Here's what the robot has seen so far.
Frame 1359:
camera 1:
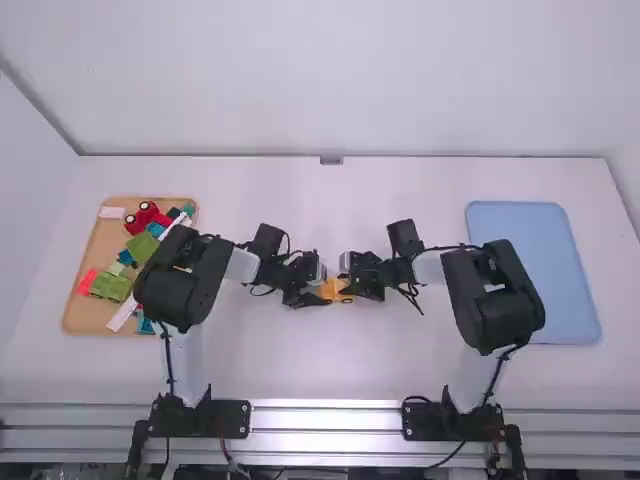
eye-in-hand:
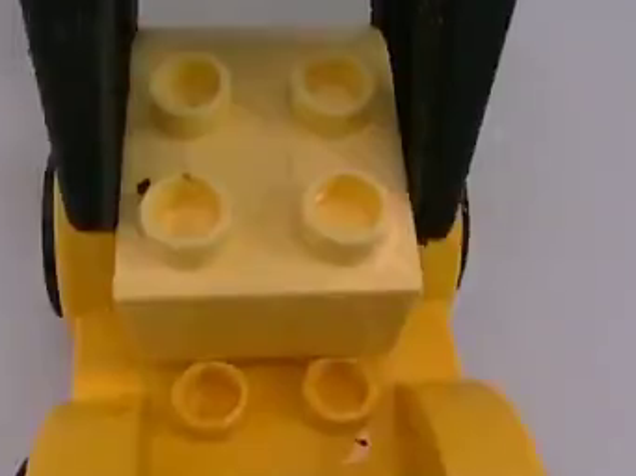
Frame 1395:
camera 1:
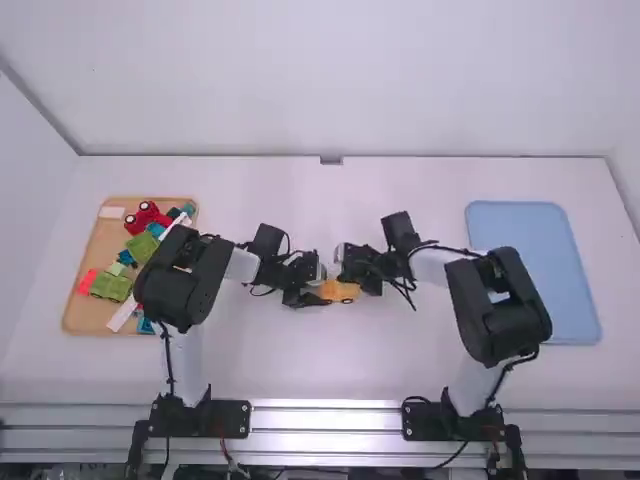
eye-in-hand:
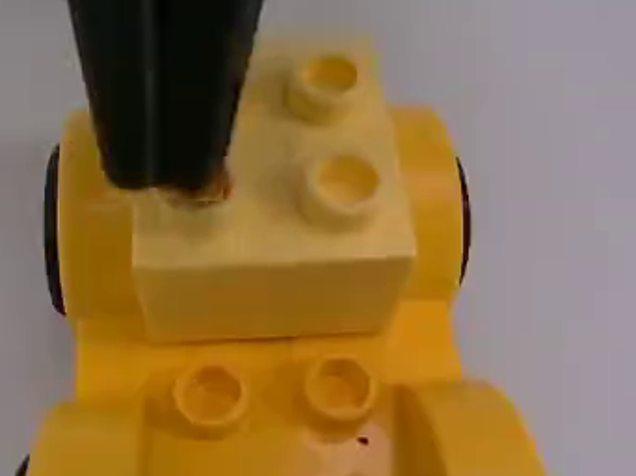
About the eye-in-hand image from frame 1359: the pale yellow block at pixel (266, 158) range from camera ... 8 centimetres
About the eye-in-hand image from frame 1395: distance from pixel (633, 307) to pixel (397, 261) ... 7 centimetres
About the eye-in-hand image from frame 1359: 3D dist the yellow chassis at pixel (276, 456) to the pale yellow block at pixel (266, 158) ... 3 centimetres
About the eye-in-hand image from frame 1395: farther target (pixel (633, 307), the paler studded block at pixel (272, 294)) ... Pixel (633, 307)
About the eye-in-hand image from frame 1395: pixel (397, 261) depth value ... 8 centimetres
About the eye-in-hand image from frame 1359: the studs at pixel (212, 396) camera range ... 8 centimetres
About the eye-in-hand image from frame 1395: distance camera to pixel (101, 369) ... 9 centimetres
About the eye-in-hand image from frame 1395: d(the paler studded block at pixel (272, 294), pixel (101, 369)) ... 2 centimetres
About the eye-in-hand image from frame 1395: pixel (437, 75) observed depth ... 16 centimetres
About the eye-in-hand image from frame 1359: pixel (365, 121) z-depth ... 8 centimetres
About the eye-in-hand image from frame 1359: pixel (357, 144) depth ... 8 centimetres
